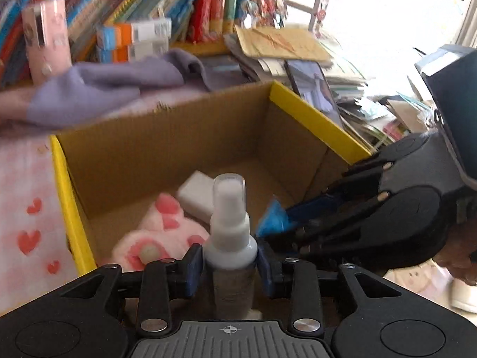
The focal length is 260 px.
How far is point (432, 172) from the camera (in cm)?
11.3
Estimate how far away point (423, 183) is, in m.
0.113
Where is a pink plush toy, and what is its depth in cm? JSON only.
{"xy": [165, 234], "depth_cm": 17.4}
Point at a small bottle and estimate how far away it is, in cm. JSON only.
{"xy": [229, 251], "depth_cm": 12.0}
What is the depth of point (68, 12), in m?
0.345
